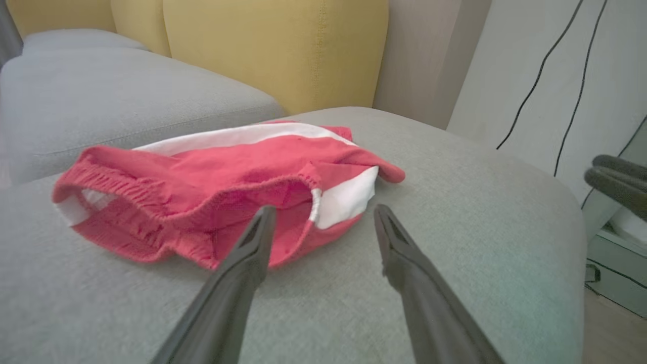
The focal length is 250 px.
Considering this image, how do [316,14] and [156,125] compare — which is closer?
[156,125]

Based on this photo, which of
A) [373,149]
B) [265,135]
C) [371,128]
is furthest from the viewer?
[371,128]

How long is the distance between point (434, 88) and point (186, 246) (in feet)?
2.654

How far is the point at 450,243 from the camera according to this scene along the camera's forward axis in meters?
0.224

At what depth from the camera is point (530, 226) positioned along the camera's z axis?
10.76 inches

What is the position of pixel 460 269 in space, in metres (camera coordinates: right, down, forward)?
(0.114, 0.064, 0.203)

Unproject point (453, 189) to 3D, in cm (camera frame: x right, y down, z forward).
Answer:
(15.8, -0.5, 29.9)

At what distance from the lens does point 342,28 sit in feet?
2.028

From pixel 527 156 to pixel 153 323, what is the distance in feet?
3.486

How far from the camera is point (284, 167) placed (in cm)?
19.8

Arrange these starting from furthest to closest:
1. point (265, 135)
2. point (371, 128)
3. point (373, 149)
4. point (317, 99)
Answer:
point (317, 99) > point (371, 128) > point (373, 149) > point (265, 135)

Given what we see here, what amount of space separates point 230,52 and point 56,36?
57.14 inches

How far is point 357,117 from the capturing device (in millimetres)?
500

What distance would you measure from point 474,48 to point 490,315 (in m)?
0.952

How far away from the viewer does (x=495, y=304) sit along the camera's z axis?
0.184 metres

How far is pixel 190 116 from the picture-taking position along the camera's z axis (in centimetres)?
52.7

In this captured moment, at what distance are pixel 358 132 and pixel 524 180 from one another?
261mm

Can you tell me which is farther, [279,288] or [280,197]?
[280,197]

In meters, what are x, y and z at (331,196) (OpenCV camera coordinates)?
(0.007, 0.003, 0.198)

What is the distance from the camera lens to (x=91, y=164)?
0.151m

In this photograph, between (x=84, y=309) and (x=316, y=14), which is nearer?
(x=84, y=309)

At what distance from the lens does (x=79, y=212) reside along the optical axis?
0.157m

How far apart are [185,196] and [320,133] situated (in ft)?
0.451
